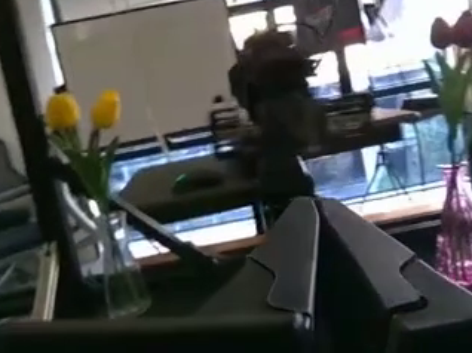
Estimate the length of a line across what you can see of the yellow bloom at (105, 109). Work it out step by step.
Physical size ≈ 4.5 cm
Opposite edges: (105, 91), (105, 128)
Size in pixels = 128 - 91 = 37 px
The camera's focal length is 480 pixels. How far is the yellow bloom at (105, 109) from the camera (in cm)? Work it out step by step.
Distance = focal length · physical size / size in pixels = 480 · 4.5 / 37 = 58.4 cm
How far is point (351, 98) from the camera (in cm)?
55.7
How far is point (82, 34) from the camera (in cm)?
335.4
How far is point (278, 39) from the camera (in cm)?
58.0
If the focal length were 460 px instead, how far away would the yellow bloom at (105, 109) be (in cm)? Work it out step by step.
Distance = focal length · physical size / size in pixels = 460 · 4.5 / 37 = 55.9 cm
